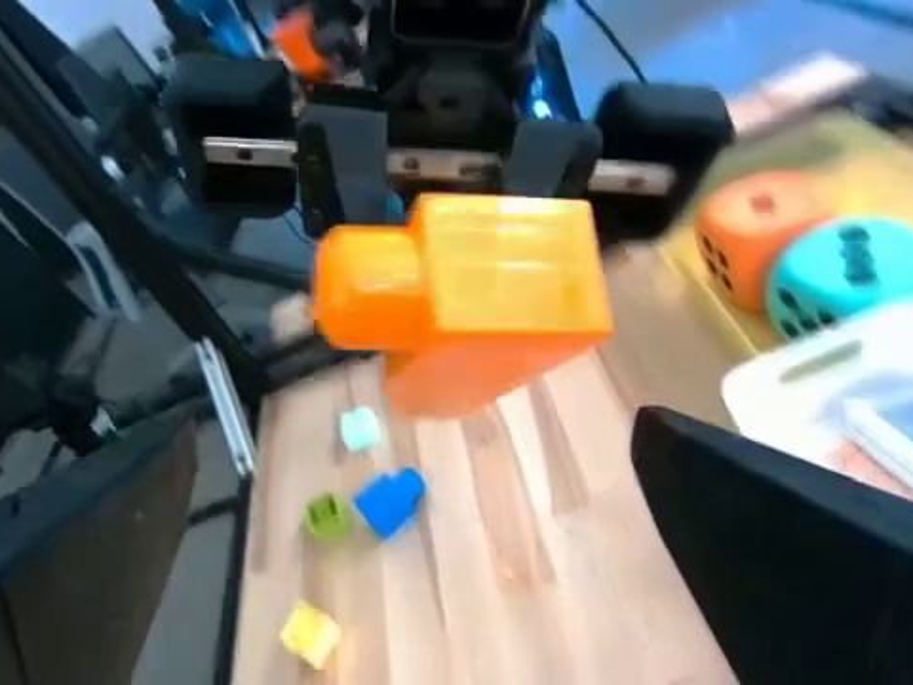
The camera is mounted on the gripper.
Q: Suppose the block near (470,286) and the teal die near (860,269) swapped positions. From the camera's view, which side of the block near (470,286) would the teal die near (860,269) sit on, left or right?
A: Left.
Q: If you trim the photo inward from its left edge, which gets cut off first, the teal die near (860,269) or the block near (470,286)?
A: The block.
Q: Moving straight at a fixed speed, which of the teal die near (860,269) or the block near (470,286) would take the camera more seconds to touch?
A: The teal die.
